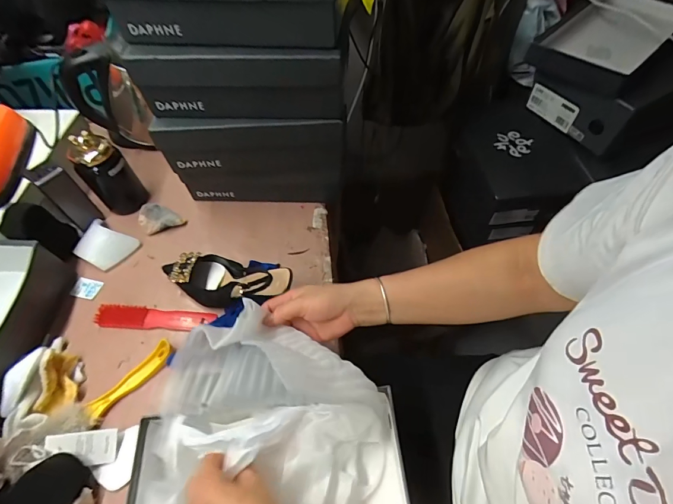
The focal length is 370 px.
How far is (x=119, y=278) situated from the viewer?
2.102 ft

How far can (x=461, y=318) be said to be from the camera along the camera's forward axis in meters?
0.444

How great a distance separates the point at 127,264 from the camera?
0.658 m

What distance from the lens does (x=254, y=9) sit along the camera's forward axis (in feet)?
1.459

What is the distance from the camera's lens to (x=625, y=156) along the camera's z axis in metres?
0.652

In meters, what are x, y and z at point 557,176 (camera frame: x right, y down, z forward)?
(0.428, -0.147, 0.719)

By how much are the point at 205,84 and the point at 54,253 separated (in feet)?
1.226

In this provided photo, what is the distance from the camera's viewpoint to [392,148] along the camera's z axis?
1029 mm

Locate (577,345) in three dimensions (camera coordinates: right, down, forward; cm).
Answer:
(17.3, 6.7, 26.6)

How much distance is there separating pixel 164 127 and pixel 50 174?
0.219 metres

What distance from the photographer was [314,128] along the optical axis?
565mm

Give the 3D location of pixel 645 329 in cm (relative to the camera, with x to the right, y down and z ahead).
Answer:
(18.8, 4.7, 22.5)

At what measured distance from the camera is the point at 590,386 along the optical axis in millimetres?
245

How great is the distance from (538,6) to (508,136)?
26.5 centimetres

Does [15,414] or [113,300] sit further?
[113,300]

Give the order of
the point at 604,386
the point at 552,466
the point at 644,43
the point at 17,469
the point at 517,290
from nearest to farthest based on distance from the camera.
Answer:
the point at 604,386, the point at 552,466, the point at 517,290, the point at 17,469, the point at 644,43

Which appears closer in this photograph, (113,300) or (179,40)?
(179,40)

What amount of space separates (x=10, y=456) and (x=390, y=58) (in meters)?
0.876

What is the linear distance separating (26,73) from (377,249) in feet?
3.322

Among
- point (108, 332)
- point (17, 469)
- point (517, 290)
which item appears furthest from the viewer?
point (108, 332)

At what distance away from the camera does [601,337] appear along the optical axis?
9.91 inches

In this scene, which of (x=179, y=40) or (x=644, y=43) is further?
(x=644, y=43)

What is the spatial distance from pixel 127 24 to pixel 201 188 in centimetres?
27.6
